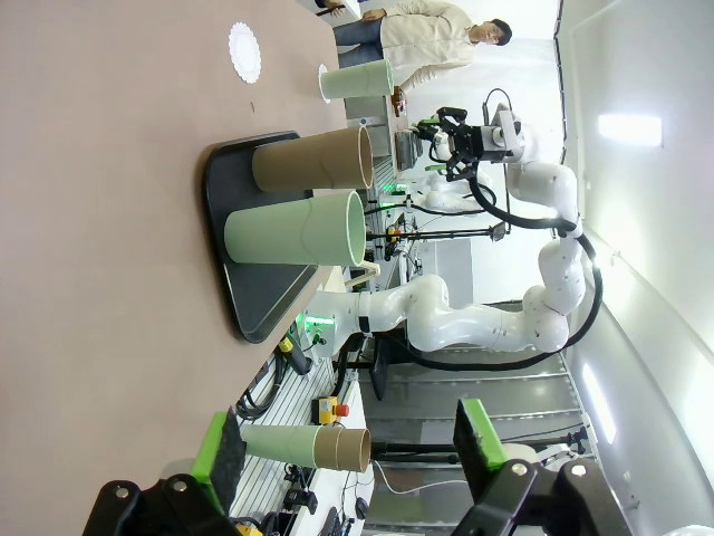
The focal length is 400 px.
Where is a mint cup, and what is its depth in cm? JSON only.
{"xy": [320, 229], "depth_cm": 41.6}
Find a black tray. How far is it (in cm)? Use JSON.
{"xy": [261, 290], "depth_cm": 59.8}
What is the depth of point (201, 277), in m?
0.43
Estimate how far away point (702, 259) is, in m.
1.58
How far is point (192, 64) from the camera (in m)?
0.41
